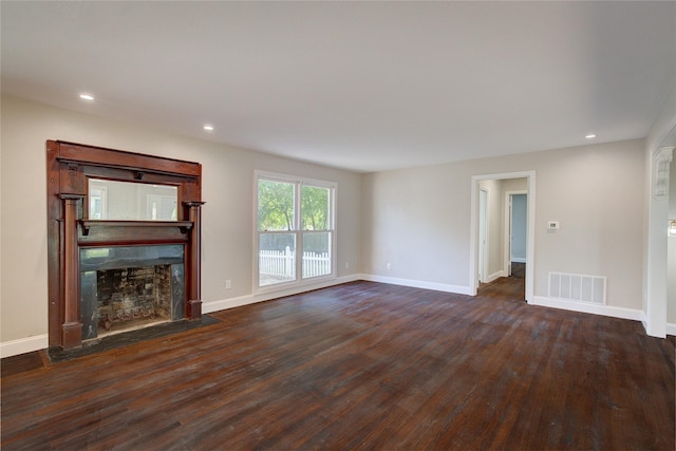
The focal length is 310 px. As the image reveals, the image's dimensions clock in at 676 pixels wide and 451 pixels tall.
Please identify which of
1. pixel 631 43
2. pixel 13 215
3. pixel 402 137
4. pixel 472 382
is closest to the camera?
pixel 631 43

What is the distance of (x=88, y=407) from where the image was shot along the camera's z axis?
86.4 inches

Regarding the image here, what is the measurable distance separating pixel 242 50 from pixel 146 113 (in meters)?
1.92

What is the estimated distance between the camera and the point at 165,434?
1.91 m

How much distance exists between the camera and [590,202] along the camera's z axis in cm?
458

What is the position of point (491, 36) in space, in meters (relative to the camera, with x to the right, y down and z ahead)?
(0.98, -1.20, 1.96)

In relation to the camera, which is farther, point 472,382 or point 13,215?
point 13,215

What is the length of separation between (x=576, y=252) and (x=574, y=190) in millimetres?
949

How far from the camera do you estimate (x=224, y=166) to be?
4699 millimetres

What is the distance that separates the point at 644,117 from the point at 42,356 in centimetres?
669

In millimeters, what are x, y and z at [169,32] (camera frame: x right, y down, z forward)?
(-1067, -1224, 1956)

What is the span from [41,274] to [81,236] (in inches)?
19.7

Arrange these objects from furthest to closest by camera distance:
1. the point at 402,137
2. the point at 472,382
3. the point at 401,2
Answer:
the point at 402,137, the point at 472,382, the point at 401,2

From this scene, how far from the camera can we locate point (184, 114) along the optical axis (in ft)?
11.2

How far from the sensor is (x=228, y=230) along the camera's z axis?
4.75 meters

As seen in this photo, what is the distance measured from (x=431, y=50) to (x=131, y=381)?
11.3ft

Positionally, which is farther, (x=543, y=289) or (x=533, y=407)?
(x=543, y=289)

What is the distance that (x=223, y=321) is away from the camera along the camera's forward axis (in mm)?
4117

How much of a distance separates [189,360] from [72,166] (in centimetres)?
243

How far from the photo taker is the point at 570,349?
3.27 metres

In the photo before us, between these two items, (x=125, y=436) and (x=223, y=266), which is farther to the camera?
(x=223, y=266)

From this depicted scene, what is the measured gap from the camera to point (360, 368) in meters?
2.82

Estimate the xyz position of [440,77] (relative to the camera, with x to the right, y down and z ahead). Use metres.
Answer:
(0.84, -1.20, 2.51)
